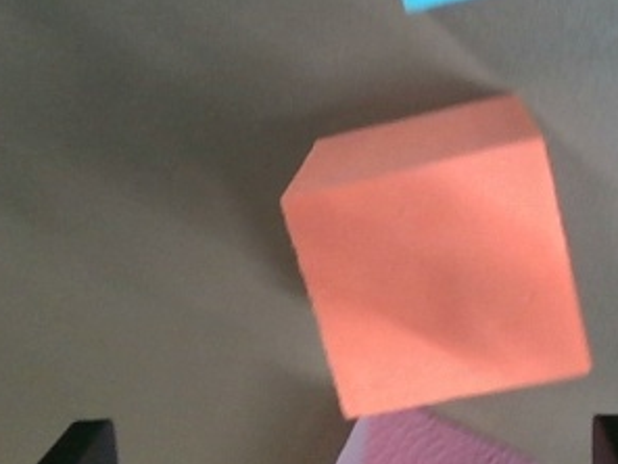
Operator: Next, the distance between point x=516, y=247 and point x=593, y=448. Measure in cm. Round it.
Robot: 5
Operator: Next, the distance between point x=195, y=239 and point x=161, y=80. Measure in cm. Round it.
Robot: 5
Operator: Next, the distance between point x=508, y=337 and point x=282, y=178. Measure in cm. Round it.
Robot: 9
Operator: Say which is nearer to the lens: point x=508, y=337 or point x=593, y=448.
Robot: point x=593, y=448
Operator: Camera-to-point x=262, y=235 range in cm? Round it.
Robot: 26
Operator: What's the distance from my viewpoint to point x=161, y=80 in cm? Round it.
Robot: 25
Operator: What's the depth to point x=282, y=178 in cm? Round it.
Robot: 25
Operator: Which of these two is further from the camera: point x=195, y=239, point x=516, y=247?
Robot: point x=195, y=239
